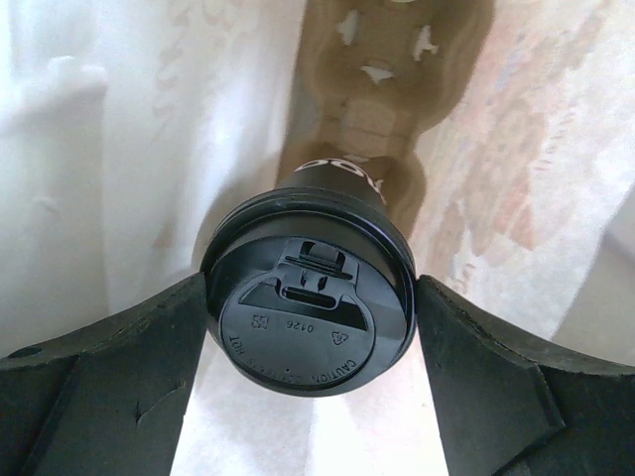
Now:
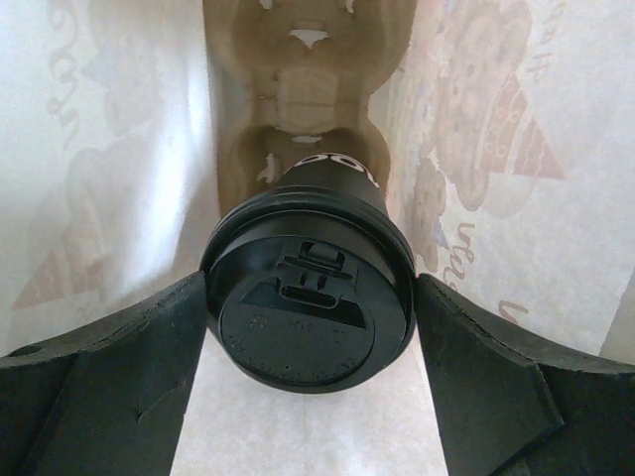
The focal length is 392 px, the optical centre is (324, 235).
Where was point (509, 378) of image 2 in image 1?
on the gripper
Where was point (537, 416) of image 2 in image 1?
on the gripper
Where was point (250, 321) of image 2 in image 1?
moved
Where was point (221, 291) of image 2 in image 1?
moved
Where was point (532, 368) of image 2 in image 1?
on the gripper
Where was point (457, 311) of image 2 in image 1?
on the gripper
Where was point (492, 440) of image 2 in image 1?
on the gripper
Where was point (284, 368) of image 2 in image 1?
moved
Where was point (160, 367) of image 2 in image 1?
on the gripper
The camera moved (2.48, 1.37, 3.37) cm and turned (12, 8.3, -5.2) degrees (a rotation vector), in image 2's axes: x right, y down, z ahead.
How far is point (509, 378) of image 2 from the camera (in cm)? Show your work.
Match in image 1: it moves with the camera, so can't triangulate
Depth by eye ≈ 7.3 cm
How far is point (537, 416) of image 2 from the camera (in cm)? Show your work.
Match in image 1: it moves with the camera, so can't triangulate
Depth by eye ≈ 6.3 cm
